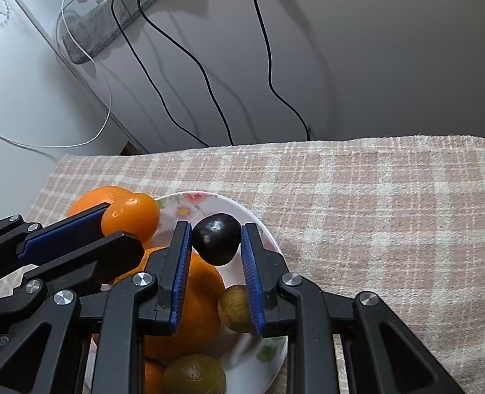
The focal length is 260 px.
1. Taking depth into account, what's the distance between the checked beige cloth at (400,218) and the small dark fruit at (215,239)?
126 mm.
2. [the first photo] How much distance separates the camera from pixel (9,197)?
350 mm.
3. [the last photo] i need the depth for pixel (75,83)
456 mm.
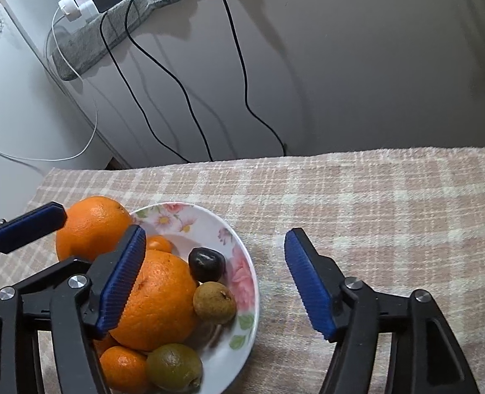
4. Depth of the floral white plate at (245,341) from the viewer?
132 mm.
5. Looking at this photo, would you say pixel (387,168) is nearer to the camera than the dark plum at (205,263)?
No.
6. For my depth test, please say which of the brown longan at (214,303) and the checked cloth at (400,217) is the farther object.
The checked cloth.
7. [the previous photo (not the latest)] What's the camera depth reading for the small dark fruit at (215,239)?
120 mm.
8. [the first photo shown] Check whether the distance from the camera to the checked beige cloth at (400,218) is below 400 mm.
Yes.
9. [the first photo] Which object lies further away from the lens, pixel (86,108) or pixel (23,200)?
Pixel (86,108).
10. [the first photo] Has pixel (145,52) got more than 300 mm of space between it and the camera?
Yes.
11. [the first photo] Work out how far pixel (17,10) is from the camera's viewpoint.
272 mm.
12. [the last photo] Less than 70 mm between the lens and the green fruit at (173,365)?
No.
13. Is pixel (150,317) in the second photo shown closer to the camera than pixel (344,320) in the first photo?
No.
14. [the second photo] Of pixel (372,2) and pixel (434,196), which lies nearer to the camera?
Pixel (434,196).
